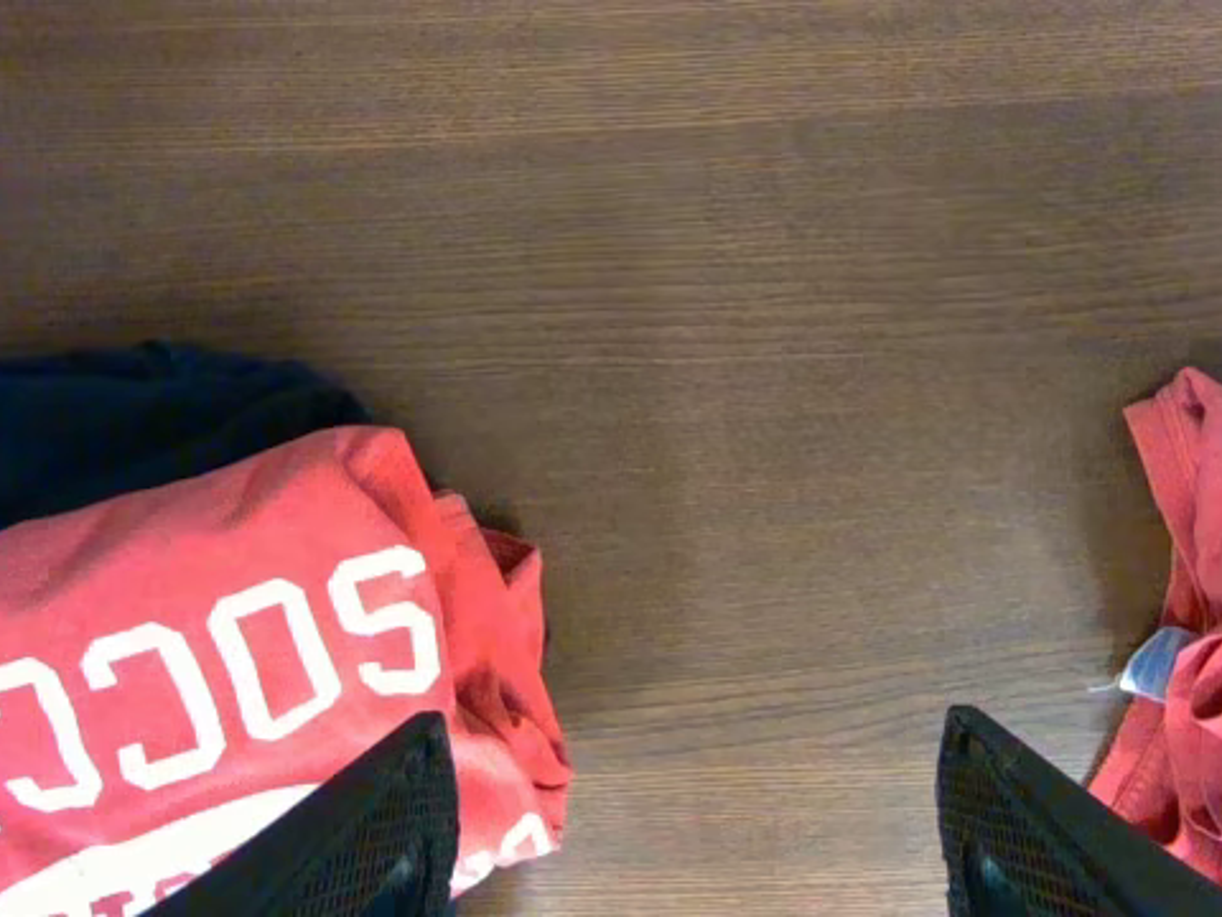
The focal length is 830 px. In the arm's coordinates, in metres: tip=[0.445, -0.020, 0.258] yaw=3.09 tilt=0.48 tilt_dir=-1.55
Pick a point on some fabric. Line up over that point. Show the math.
Fabric: pixel (171, 648)
Going straight down, the gripper lands at: (724, 551)
Offset right in the image ≈ -0.162 m
Offset up in the image ≈ -0.020 m
Image right, in the arm's axes = (cos(yaw), sin(yaw)) = (cos(3.09), sin(3.09)) = (-0.999, 0.052)
Image up, in the arm's axes = (-sin(yaw), cos(yaw)) = (-0.052, -0.999)
Move = offset right · image right + offset up · image up = -0.162 · (-0.999, 0.052) + (-0.020) · (-0.052, -0.999) = (0.163, 0.012) m
Goal = tip + move = (0.445, -0.020) + (0.163, 0.012) = (0.608, -0.008) m
Length of the move = √(0.163² + 0.012²) = 0.163 m
Lined up before the move (within 0.02 m)? 0.163 ≥ 0.02, so no
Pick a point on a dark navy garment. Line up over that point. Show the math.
Dark navy garment: pixel (29, 436)
Going straight down, the gripper lands at: (724, 551)
Offset right in the image ≈ -0.280 m
Offset up in the image ≈ 0.046 m
Image right, in the arm's axes = (cos(yaw), sin(yaw)) = (cos(3.09), sin(3.09)) = (-0.999, 0.052)
Image up, in the arm's axes = (-sin(yaw), cos(yaw)) = (-0.052, -0.999)
Move = offset right · image right + offset up · image up = -0.280 · (-0.999, 0.052) + 0.046 · (-0.052, -0.999) = (0.277, -0.061) m
Goal = tip + move = (0.445, -0.020) + (0.277, -0.061) = (0.722, -0.081) m
Length of the move = √(0.277² + (-0.061)²) = 0.284 m
Lined up before the move (within 0.02 m)? 0.284 ≥ 0.02, so no
